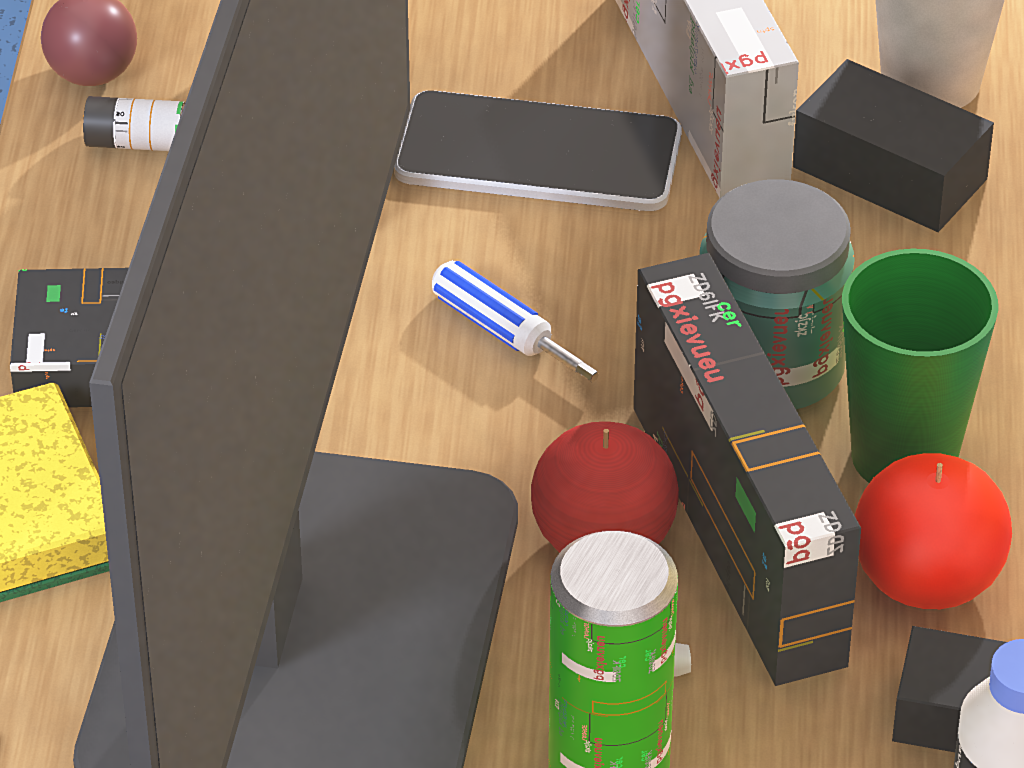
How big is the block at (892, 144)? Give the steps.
Physical size: about 10.1 cm
Opposite edges: (802, 104), (982, 184)
Size in pixels = sqrt((982 - 802)^2 + (184 - 104)^2) = 197 px
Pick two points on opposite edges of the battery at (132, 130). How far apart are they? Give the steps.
Physical size: about 2.5 cm
Opposite edges: (131, 148), (134, 99)
Size in pixels = sqrt((134 - 131)^2 + (148 - 99)^2) = 49 px
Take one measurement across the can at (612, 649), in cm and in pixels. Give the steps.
Physical size: about 5.2 cm
Opposite edges: (550, 649), (674, 650)
Size in pixels = sqrt((674 - 550)^2 + (650 - 649)^2) = 124 px
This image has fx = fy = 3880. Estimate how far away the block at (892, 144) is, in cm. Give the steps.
Distance = focal length * physical size / size in pixels = 3880 * 10.1 / 197 = 198.9 cm
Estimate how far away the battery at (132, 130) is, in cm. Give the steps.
Distance = focal length * physical size / size in pixels = 3880 * 2.5 / 49 = 198.0 cm
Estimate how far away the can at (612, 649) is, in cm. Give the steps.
Distance = focal length * physical size / size in pixels = 3880 * 5.2 / 124 = 162.7 cm
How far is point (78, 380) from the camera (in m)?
1.855
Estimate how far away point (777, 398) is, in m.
1.742
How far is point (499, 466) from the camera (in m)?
1.841
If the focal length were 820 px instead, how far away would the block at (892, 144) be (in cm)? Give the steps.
Distance = focal length * physical size / size in pixels = 820 * 10.1 / 197 = 42.0 cm
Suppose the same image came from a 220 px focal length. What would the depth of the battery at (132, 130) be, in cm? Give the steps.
Distance = focal length * physical size / size in pixels = 220 * 2.5 / 49 = 11.2 cm
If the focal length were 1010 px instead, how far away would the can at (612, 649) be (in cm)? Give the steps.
Distance = focal length * physical size / size in pixels = 1010 * 5.2 / 124 = 42.4 cm
